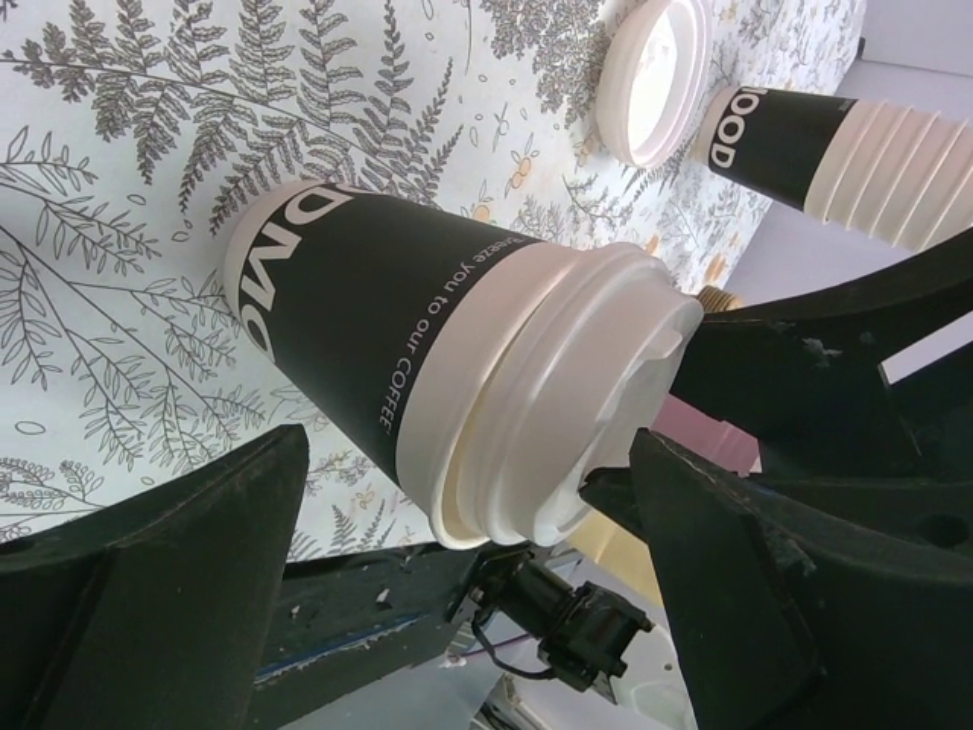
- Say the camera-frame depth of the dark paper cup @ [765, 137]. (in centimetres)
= 43
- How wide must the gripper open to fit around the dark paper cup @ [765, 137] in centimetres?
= 9
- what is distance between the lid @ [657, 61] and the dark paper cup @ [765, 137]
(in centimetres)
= 15
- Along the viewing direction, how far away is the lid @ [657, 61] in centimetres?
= 33
